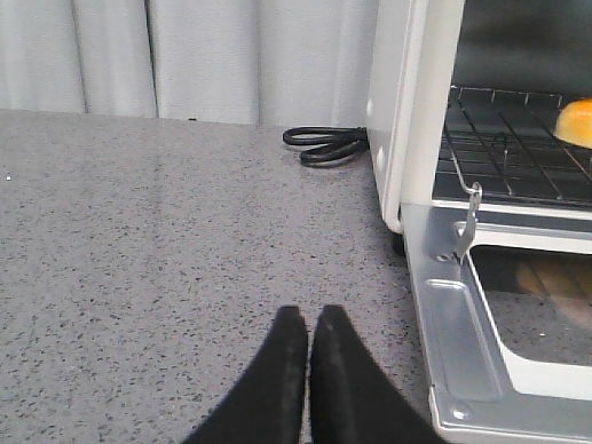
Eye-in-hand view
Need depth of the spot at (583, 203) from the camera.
Estimated at 33.9 centimetres.
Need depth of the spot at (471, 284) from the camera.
Estimated at 26.3 centimetres.
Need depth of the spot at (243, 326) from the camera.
Estimated at 29.1 centimetres.
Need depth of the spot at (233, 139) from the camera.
Estimated at 55.4 centimetres.
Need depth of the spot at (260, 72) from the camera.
Estimated at 58.0 centimetres.
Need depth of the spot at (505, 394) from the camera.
Estimated at 20.4 centimetres.
